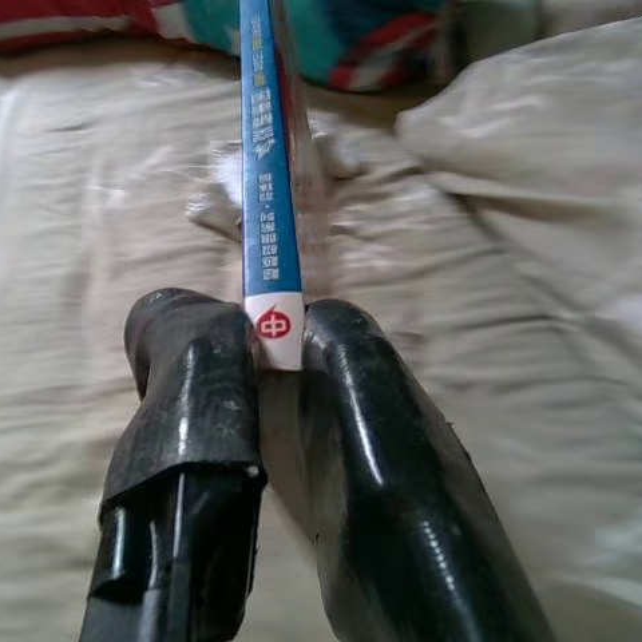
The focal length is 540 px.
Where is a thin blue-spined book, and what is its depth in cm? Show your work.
Location: (264, 162)
Endpoints: (243, 185), (299, 185)
Span in pixels = 299 - 243 = 56 px
Physical span ≈ 1.2 cm
Distance = focal length * physical span / span in pixels = 540 * 1.2 / 56 = 11.6 cm
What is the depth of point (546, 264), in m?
0.406
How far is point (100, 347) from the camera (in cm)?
48.3
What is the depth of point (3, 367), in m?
0.483
